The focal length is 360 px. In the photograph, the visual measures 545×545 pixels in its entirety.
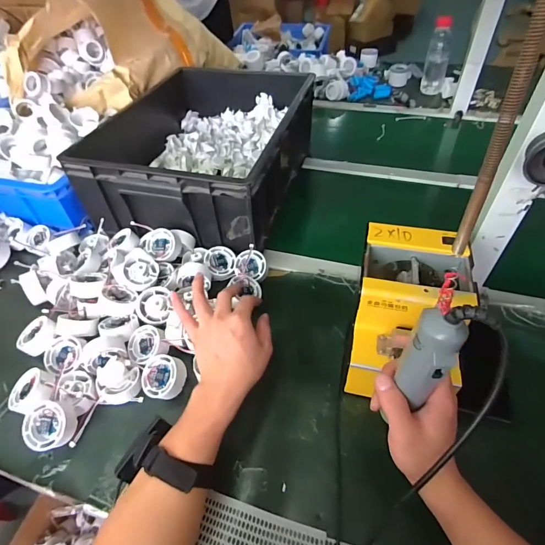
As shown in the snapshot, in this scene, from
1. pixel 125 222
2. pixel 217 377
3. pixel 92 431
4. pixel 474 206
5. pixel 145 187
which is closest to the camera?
pixel 474 206

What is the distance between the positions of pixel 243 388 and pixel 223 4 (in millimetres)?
1991

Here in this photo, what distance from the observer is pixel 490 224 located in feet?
1.496

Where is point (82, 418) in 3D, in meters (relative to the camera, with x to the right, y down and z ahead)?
(-0.241, 0.185, 0.456)

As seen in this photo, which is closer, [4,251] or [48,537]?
[4,251]

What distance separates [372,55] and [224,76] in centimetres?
67.2

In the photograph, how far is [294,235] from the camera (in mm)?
982

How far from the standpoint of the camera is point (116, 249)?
632 mm

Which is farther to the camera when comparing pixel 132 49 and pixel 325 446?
pixel 132 49

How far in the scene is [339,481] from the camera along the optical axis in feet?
1.319

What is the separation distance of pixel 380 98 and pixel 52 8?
88.7cm

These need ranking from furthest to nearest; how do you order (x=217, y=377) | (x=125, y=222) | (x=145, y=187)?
1. (x=125, y=222)
2. (x=145, y=187)
3. (x=217, y=377)

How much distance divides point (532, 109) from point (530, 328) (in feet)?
1.021

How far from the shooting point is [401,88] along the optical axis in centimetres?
116.0

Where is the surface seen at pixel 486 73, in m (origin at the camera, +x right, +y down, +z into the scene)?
(0.662, -0.614, 1.114)

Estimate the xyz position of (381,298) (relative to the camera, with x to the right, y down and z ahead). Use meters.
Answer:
(0.123, 0.029, 0.406)

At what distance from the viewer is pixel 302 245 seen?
39.14 inches

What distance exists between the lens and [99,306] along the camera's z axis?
0.546 meters

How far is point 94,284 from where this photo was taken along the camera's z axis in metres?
0.561

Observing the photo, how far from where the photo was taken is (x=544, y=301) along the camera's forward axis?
554mm

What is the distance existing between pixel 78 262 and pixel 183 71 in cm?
54.9

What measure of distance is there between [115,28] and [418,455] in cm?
94.7

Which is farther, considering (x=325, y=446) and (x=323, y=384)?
(x=323, y=384)
